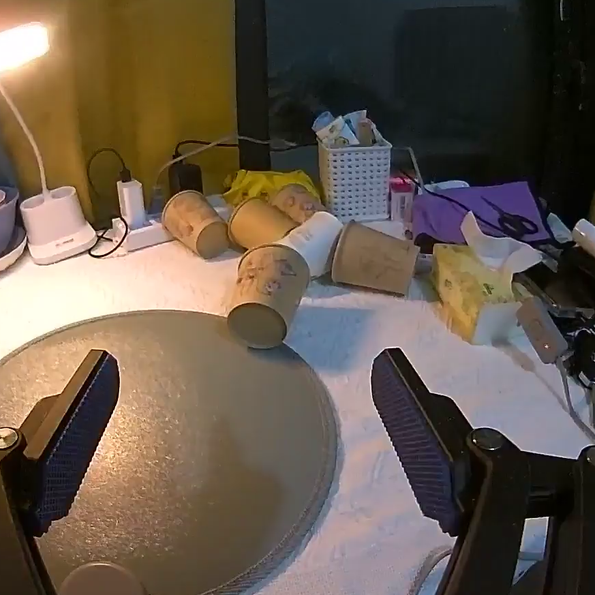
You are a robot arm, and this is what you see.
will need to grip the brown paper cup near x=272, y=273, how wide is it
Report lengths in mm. 56
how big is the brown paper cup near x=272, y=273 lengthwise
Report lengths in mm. 98
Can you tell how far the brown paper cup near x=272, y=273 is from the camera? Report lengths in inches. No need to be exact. 15
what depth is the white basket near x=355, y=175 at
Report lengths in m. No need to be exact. 0.58
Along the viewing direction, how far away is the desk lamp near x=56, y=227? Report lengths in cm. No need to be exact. 57
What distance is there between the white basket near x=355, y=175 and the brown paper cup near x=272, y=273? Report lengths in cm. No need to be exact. 28
